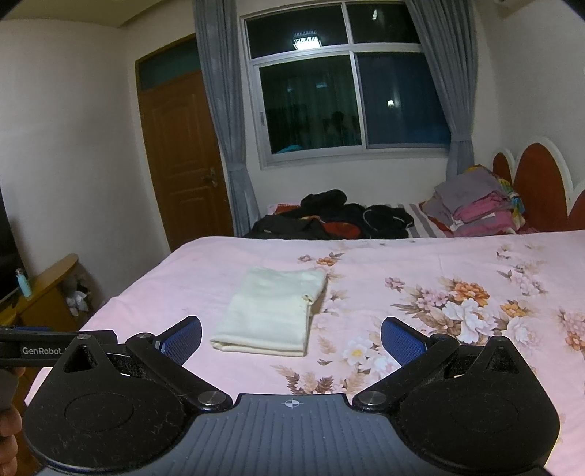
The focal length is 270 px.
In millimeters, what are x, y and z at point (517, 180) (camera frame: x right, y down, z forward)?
(1618, -522, 1407)

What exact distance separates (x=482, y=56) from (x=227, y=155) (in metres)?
2.457

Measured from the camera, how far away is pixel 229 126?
2.044m

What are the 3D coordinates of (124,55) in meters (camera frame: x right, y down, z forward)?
(-1.808, -2.134, 1.932)

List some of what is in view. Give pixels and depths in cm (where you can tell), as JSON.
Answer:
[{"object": "brown door", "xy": [179, 154], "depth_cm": 237.4}, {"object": "red headboard", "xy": [538, 183]}, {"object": "dark window", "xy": [347, 99]}, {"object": "printed flowers", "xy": [464, 311], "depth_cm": 49.5}]

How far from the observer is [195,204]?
2561mm

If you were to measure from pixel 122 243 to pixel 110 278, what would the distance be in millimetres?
368

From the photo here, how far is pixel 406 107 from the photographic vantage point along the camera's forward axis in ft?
6.236

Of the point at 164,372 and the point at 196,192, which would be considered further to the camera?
the point at 196,192

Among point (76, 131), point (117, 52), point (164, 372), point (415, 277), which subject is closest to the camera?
point (164, 372)

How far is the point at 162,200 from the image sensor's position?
103.51 inches

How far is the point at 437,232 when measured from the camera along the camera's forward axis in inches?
60.12

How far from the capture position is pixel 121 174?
87.81 inches

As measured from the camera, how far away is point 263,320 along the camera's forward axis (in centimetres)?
52.8

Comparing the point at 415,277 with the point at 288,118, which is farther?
the point at 288,118

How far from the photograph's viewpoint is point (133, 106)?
2.214m

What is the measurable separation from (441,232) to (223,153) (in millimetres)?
1791

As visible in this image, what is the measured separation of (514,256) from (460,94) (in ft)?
5.693
